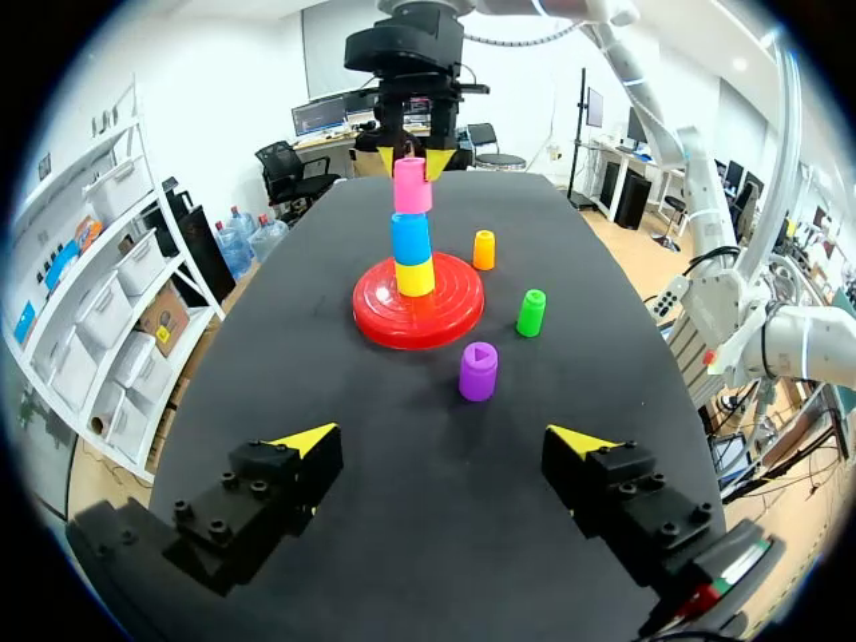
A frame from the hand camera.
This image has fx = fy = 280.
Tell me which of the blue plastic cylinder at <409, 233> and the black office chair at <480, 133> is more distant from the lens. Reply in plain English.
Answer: The black office chair is the farther one.
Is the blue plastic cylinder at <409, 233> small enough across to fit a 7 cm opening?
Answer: yep
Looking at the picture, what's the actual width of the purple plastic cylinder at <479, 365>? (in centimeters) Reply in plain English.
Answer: It's about 3.2 cm across.
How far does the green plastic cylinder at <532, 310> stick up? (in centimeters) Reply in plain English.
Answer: It's 5.1 cm tall.
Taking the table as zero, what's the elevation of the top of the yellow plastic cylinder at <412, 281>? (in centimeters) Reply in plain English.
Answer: Its top is 5.9 cm up.
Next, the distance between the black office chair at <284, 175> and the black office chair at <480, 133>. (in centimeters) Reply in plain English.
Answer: Best guess: 173.7 cm.
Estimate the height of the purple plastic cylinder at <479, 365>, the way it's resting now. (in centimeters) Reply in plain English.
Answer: Its top is 5.1 cm up.
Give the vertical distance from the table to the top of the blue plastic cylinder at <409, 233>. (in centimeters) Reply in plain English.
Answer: It reaches 12.3 cm.
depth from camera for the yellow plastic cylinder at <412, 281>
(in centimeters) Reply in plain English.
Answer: Approximately 33.0 cm.
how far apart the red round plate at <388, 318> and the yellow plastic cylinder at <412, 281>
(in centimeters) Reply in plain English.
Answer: Around 5.3 cm.
